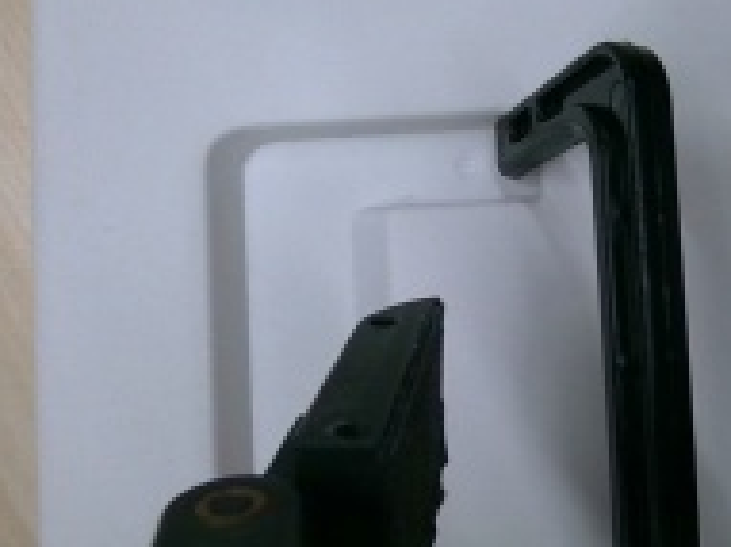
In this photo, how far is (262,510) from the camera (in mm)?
70

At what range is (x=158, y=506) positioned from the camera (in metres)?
0.153

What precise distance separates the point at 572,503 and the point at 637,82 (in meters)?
0.075

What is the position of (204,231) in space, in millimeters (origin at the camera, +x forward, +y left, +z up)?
(156, 28, 7)

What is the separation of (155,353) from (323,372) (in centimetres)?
3.0

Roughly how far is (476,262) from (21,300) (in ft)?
0.333

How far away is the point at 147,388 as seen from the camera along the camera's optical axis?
0.155m

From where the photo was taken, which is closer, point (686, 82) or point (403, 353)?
point (403, 353)

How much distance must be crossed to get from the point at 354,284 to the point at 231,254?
0.075 feet

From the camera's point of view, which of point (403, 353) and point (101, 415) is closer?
point (403, 353)

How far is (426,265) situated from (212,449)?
0.162 feet

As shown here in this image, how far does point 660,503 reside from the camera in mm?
95

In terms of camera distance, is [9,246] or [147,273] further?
[9,246]

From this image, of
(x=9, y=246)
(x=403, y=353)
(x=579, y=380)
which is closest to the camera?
(x=403, y=353)

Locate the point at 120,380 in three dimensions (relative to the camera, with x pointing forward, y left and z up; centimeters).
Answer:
(15.6, 4.2, -1.9)

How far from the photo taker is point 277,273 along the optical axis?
0.155 m

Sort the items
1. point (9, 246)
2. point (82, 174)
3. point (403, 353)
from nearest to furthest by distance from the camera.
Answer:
point (403, 353), point (82, 174), point (9, 246)

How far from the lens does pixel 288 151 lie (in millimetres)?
156

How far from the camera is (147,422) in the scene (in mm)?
154

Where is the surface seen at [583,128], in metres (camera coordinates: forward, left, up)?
(0.111, -0.030, 0.020)

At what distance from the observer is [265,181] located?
0.512 feet

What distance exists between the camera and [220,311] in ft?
0.508

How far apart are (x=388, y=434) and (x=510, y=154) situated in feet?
0.249
